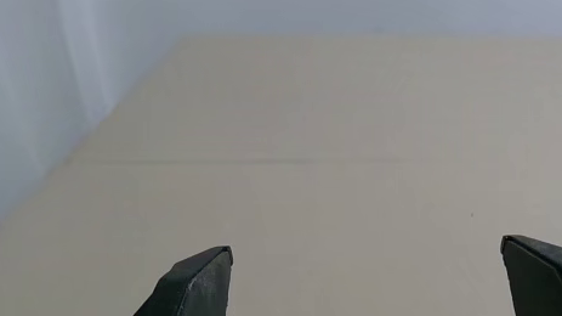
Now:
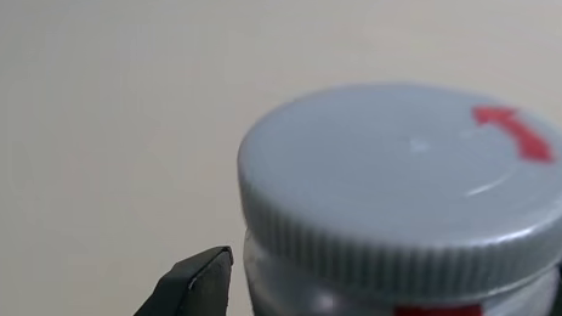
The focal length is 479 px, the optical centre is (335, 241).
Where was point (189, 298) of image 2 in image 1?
on the gripper
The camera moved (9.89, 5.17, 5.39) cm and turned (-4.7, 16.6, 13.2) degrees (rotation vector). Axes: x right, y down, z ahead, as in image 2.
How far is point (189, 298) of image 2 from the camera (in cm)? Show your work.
In image 1: it moves with the camera, so can't triangulate
Depth by eye ≈ 9.9 cm
